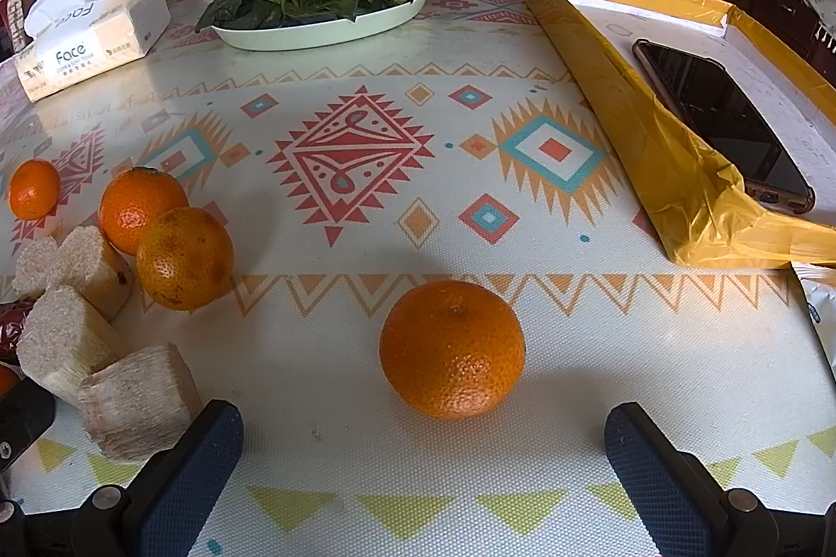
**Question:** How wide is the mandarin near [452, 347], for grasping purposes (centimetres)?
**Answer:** 3.5 centimetres

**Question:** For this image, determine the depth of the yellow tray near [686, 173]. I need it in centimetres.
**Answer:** 12.9 centimetres

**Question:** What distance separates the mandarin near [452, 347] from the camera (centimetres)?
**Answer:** 9.6 centimetres

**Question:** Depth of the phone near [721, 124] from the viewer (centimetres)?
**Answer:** 18.8 centimetres

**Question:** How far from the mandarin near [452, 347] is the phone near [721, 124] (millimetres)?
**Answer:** 209 millimetres

